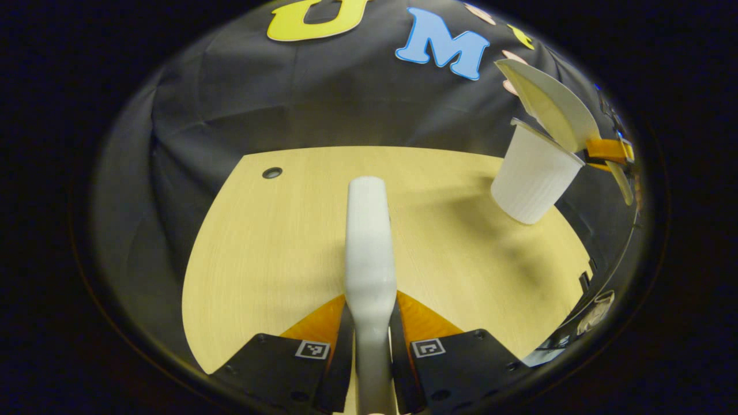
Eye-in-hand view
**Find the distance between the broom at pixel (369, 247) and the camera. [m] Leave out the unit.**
0.127

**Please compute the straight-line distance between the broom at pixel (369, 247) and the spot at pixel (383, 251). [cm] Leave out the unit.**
1.0

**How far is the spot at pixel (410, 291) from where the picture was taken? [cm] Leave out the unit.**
24.3

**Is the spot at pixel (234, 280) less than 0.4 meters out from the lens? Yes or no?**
yes

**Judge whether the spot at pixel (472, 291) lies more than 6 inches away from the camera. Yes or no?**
yes

